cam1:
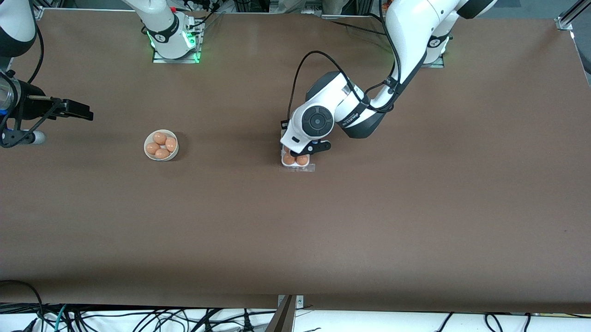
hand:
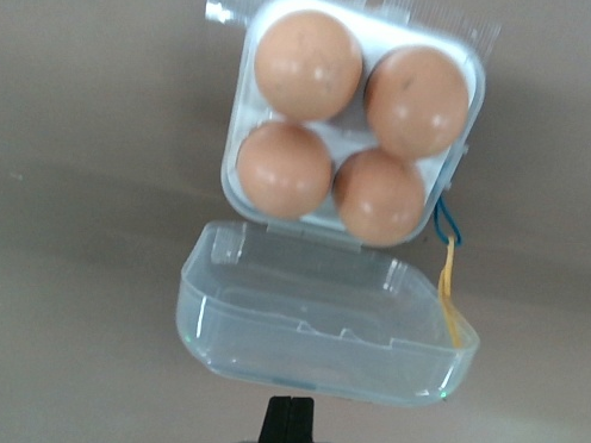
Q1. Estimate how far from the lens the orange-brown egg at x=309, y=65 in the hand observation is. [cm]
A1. 18.1 centimeters from the camera.

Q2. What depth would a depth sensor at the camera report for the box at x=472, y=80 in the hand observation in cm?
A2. Looks like 21.6 centimeters.

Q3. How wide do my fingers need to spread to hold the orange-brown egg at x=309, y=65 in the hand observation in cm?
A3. I'd put it at 4.2 centimeters.

